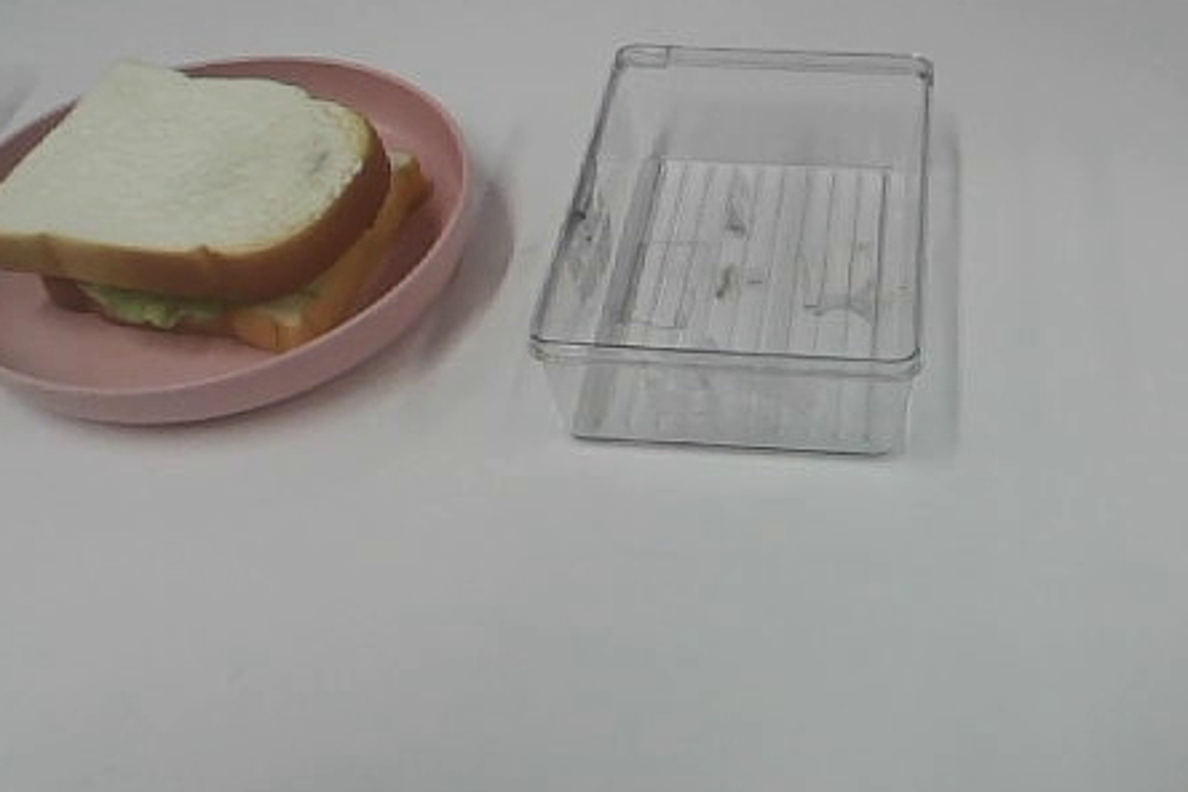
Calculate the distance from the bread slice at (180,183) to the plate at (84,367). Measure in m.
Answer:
0.078
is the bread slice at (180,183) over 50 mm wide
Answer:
yes
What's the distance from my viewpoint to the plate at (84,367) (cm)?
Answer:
49.9
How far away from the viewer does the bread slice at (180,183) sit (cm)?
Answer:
49.0
